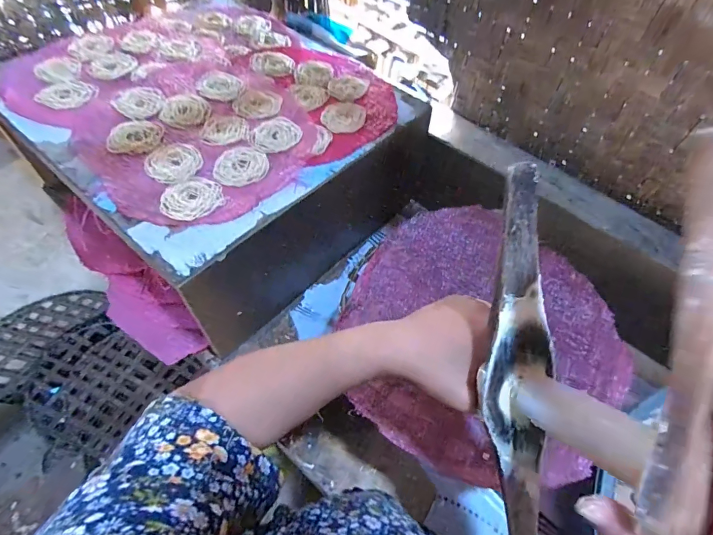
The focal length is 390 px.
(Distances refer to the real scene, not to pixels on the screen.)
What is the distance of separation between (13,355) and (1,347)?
1.88 inches

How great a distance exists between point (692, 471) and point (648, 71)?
68.4cm

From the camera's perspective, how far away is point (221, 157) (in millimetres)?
591

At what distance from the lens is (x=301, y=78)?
72.0 centimetres

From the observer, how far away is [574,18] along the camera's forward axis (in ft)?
2.065

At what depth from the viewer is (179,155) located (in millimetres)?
590

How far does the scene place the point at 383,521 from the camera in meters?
0.314

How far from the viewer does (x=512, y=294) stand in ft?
0.792

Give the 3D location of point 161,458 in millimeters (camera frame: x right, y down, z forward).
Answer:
(-124, 122, 261)

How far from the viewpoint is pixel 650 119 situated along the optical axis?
2.130 feet

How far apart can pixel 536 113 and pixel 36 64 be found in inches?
36.06

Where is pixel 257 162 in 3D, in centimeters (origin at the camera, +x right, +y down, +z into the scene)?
(-14.6, -15.7, 59.3)

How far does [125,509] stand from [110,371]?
1283 millimetres

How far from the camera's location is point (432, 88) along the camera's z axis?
3.236ft

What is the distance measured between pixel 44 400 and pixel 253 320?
0.965 meters

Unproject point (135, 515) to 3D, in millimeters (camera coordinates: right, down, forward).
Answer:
(-117, 132, 219)

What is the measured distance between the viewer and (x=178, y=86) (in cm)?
67.0

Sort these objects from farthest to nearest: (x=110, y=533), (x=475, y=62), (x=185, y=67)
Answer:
(x=475, y=62)
(x=185, y=67)
(x=110, y=533)

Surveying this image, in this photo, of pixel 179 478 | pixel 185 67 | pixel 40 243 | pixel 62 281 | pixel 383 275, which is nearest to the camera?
pixel 179 478

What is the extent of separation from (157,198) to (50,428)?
3.656 feet

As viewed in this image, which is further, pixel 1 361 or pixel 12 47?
pixel 1 361

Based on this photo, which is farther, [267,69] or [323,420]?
[267,69]

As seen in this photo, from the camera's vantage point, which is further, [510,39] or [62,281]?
[62,281]
